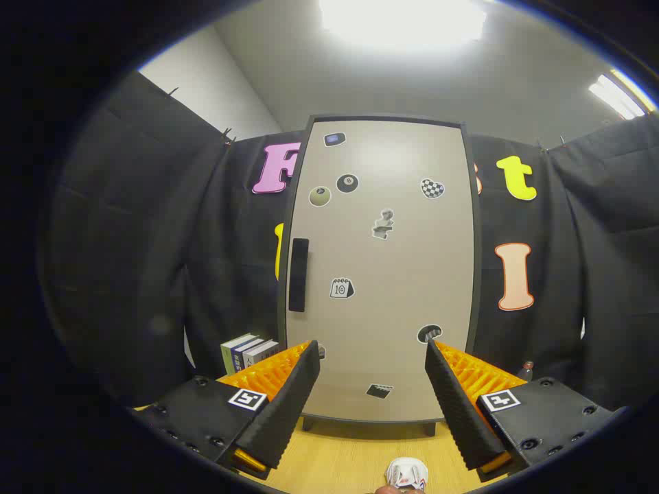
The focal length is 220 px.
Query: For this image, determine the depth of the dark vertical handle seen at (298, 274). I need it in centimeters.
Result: 42.0
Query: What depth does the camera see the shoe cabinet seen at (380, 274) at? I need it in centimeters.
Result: 38.9
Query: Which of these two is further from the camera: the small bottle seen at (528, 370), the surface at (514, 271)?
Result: surface at (514, 271)
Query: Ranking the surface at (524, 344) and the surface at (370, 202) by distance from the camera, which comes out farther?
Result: surface at (524, 344)
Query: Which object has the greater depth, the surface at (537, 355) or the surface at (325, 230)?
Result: surface at (537, 355)
